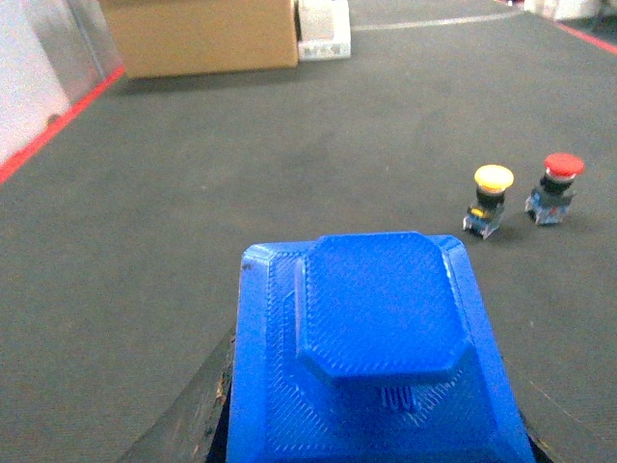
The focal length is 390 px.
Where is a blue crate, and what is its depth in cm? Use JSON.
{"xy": [369, 361], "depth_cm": 5.9}
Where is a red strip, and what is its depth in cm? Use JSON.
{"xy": [22, 156], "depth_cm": 76.2}
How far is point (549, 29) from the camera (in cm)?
112.3
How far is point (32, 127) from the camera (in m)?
0.823
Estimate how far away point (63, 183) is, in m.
0.661
